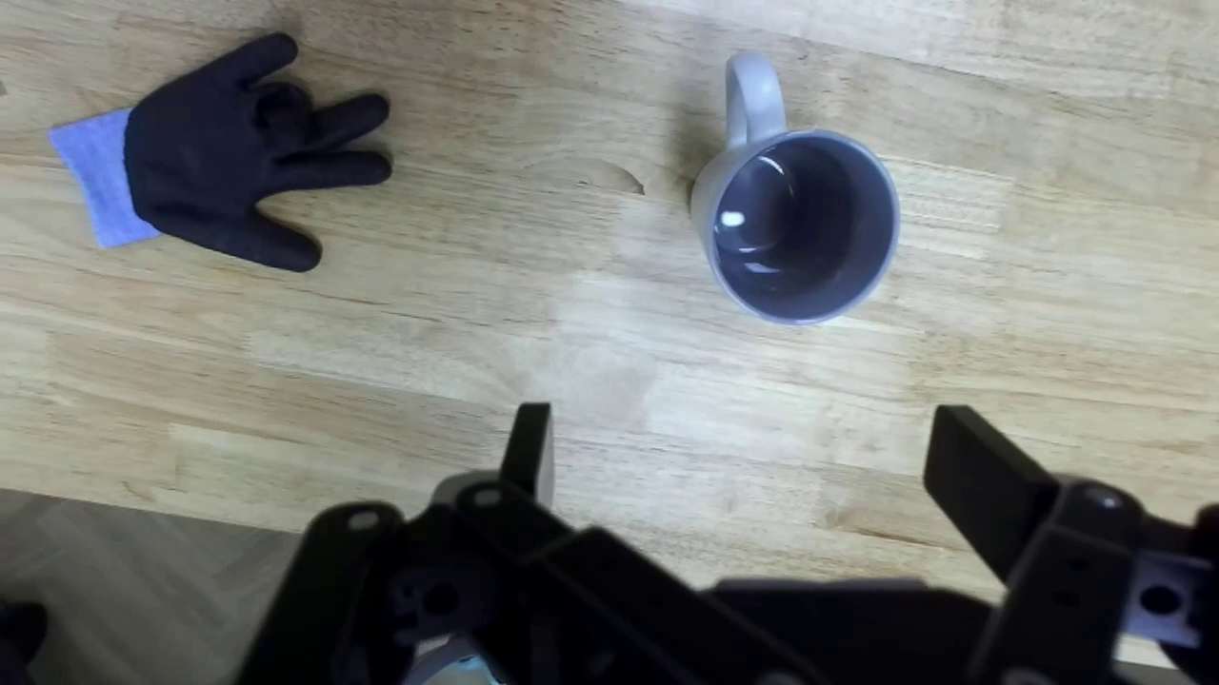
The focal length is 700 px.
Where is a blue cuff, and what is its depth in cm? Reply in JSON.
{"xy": [107, 178], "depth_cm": 41.2}
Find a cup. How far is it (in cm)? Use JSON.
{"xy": [805, 229], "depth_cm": 40.4}
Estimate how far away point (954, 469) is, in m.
0.149
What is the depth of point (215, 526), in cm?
129.9
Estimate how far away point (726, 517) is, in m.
0.493
